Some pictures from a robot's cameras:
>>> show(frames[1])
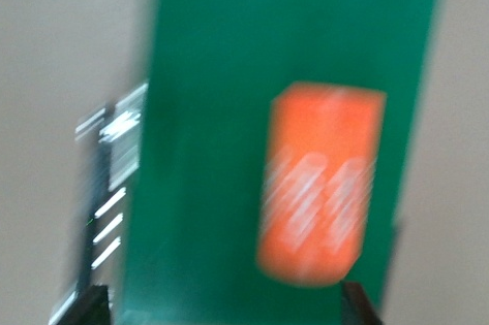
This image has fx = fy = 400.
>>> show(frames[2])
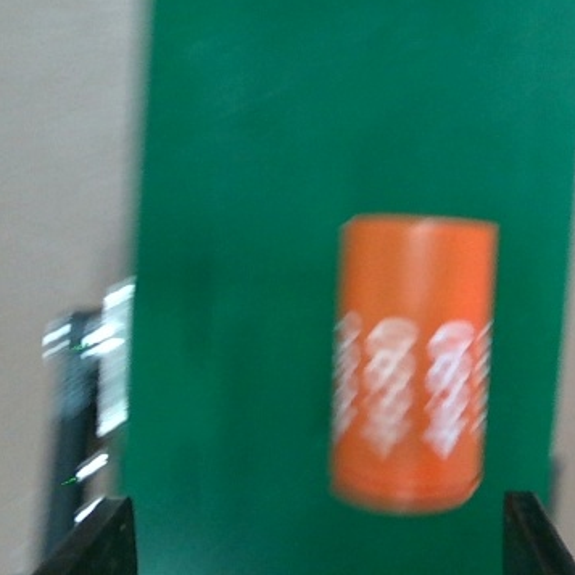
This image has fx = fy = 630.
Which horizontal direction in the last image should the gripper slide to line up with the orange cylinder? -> Right.
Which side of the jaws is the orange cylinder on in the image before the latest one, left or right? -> Right.
